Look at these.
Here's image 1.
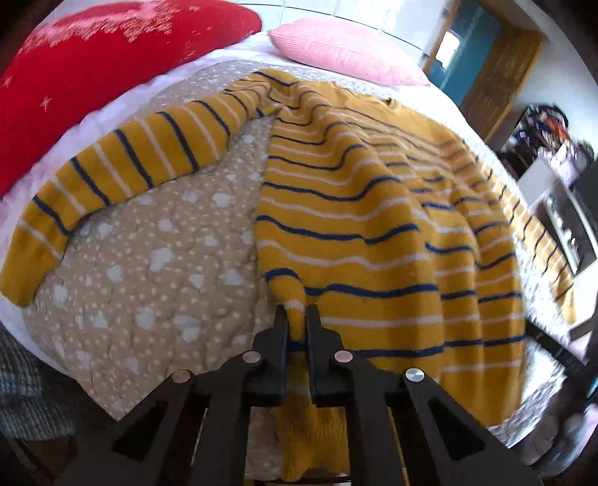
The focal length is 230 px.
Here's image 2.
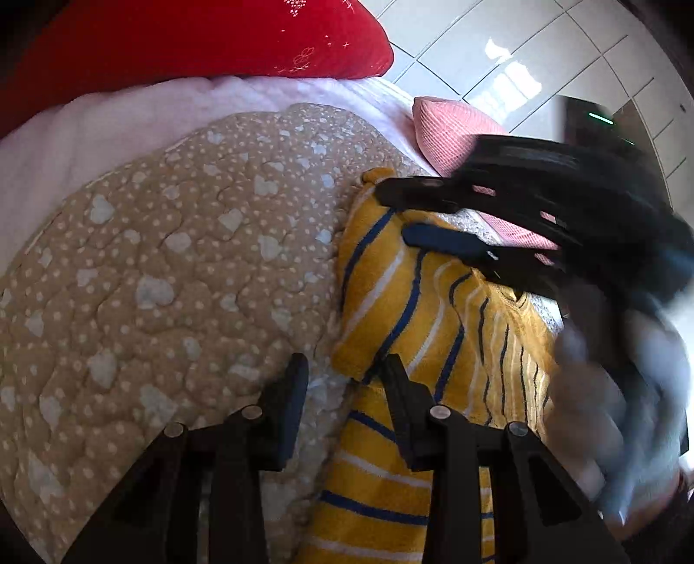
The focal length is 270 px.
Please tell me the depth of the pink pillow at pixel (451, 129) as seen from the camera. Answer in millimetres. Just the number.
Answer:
328
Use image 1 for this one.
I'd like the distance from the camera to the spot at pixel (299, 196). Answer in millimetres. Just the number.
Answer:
184
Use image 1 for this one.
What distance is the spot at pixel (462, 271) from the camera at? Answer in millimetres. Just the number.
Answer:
156
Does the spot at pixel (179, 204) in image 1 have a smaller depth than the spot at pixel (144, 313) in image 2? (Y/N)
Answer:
N.
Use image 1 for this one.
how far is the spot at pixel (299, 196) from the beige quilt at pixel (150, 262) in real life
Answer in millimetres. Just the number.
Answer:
127
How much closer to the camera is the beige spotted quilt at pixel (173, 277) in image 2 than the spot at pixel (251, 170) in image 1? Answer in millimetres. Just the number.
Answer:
106
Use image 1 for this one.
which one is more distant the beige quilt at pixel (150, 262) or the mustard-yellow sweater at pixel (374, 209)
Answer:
mustard-yellow sweater
